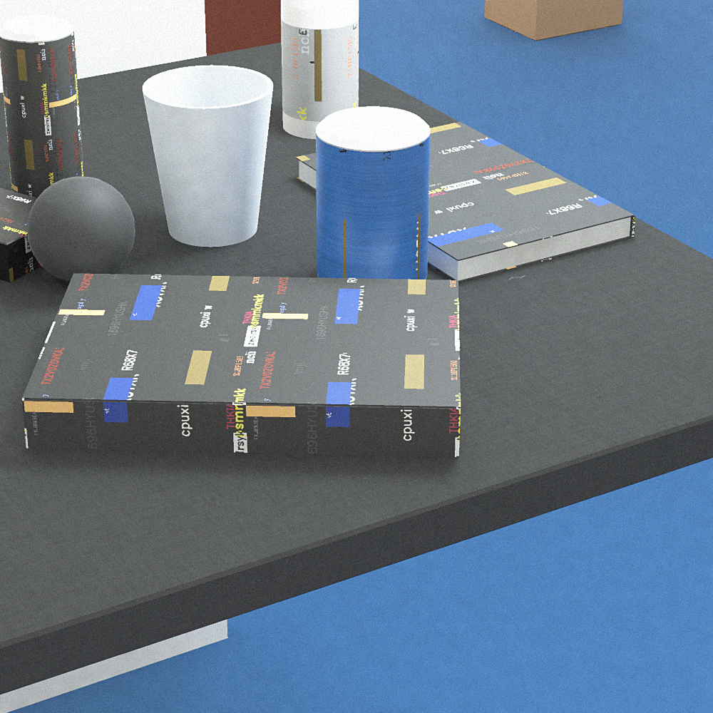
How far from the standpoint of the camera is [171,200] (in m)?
1.312

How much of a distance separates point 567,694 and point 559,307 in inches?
41.77

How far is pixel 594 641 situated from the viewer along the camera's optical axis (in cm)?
229.2

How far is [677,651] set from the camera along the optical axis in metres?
2.274

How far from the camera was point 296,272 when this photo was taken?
4.206 ft

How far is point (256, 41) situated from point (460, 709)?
1.267 m

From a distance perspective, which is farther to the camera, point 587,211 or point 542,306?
point 587,211

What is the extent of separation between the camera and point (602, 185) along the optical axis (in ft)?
11.794

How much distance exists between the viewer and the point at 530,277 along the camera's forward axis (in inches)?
50.24

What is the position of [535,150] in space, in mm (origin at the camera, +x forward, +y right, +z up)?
(3758, 356, 410)

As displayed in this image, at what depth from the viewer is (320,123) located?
4.027 feet

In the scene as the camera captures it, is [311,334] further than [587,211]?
No

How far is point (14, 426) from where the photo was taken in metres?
1.093

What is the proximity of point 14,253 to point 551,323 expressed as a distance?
35.9 centimetres

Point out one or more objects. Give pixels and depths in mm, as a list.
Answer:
- can (372,194): 1206 mm
- book (502,207): 1338 mm

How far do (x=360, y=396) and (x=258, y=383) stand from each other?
0.195ft

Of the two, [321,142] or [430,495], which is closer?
[430,495]

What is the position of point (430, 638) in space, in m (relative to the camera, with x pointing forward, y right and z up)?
(2.297, 0.090, -0.342)
